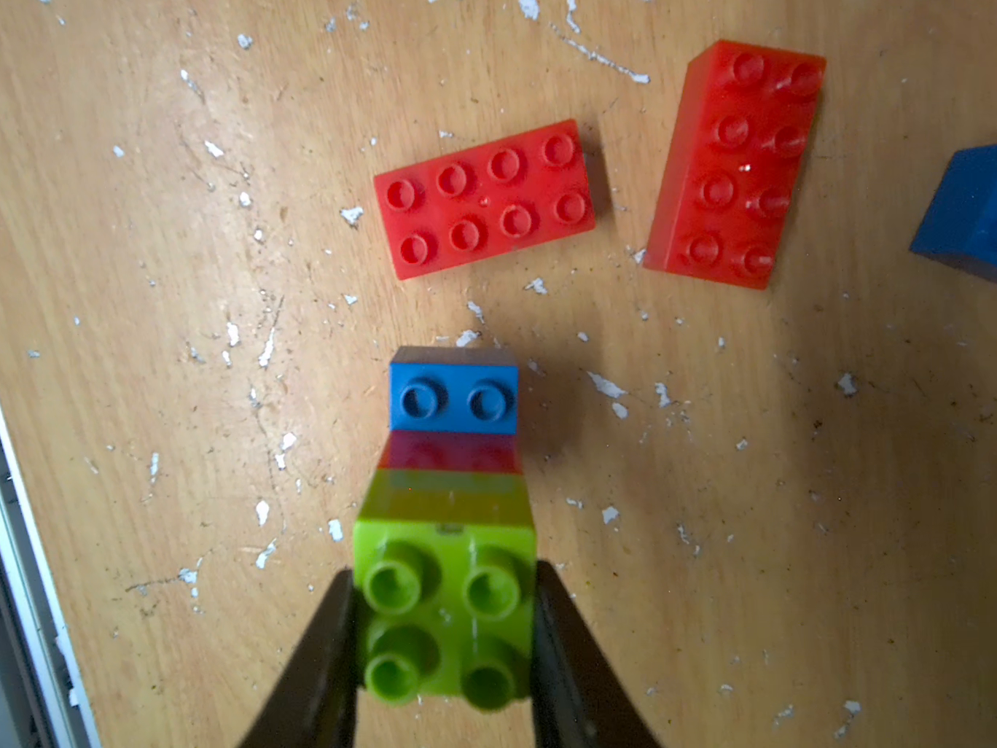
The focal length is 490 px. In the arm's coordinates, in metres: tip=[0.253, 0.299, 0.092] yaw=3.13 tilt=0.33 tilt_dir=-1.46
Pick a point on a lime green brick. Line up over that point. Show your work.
Lime green brick: at (445, 528)
Where the gripper would land: (431, 593)
Offset right in the picture ~ 0.003 m
Offset up in the picture ~ 0.019 m
Picture right, in the arm's axes = (cos(yaw), sin(yaw)) = (cos(3.13), sin(3.13)) = (-1.000, 0.012)
Picture up, in the arm's axes = (-sin(yaw), cos(yaw)) = (-0.012, -1.000)
Move = offset right * picture right + offset up * picture up = 0.003 * (-1.000, 0.012) + 0.019 * (-0.012, -1.000) = (-0.003, -0.019) m
New position = tip + move = (0.253, 0.299) + (-0.003, -0.019) = (0.250, 0.280) m
Distance to move = sqrt((-0.003)**2 + (-0.019)**2) = 0.019 m
Lined up already (within 0.02 m)? 0.019 < 0.02, so yes
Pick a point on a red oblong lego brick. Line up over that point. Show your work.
Red oblong lego brick: at (499, 197)
Where the gripper would land: (431, 593)
Offset right in the picture ~ 0.017 m
Offset up in the picture ~ 0.075 m
Picture right, in the arm's axes = (cos(yaw), sin(yaw)) = (cos(3.13), sin(3.13)) = (-1.000, 0.012)
Picture up, in the arm's axes = (-sin(yaw), cos(yaw)) = (-0.012, -1.000)
Move = offset right * picture right + offset up * picture up = 0.017 * (-1.000, 0.012) + 0.075 * (-0.012, -1.000) = (-0.018, -0.075) m
New position = tip + move = (0.253, 0.299) + (-0.018, -0.075) = (0.235, 0.224) m
Distance to move = sqrt((-0.018)**2 + (-0.075)**2) = 0.077 m
Lined up already (within 0.02 m)? 0.077 >= 0.02, so no
